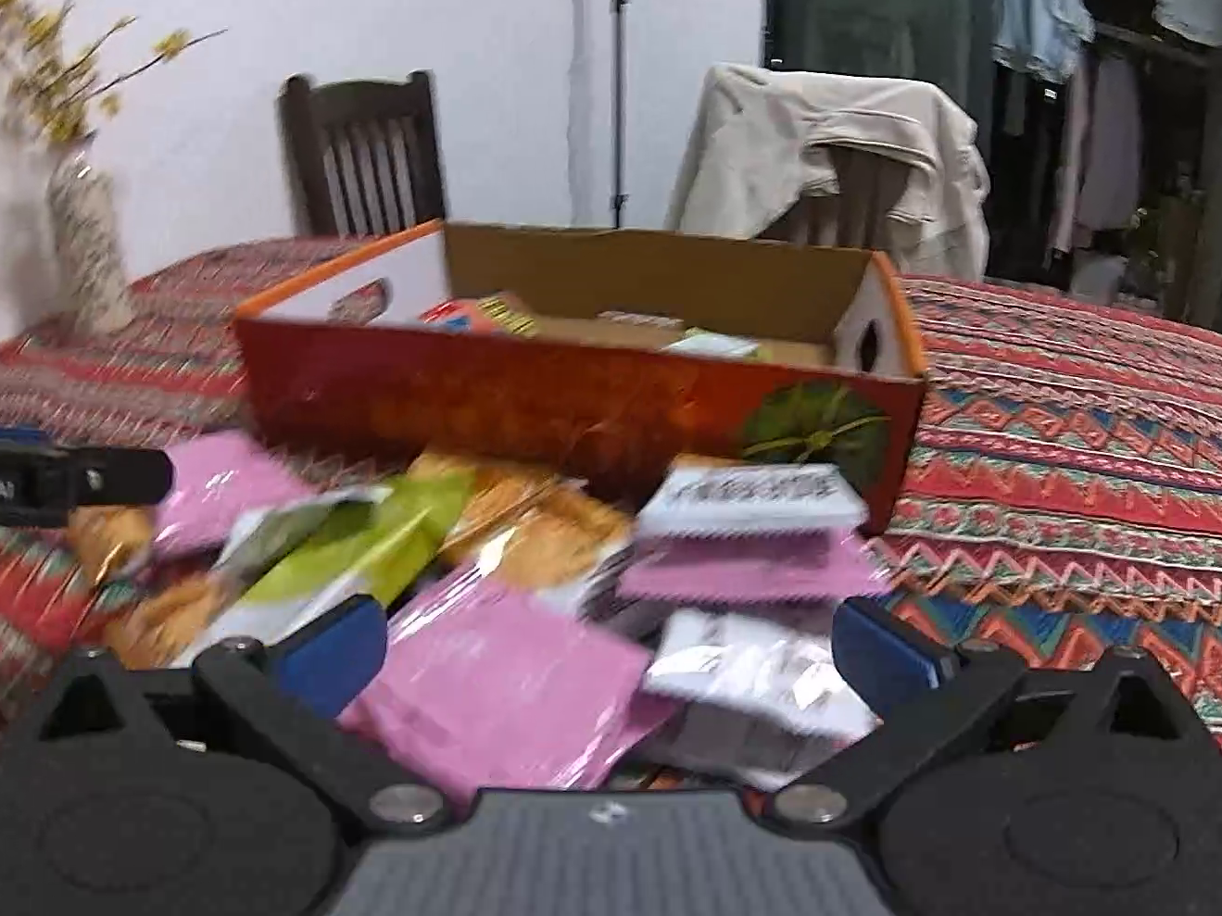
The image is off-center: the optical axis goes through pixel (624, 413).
[request] Provide the 3D position vector of the flowered vase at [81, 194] in the camera's frame, axes x forward, y right, z down, in centimetres.
[reply] (45.2, -47.4, -22.0)
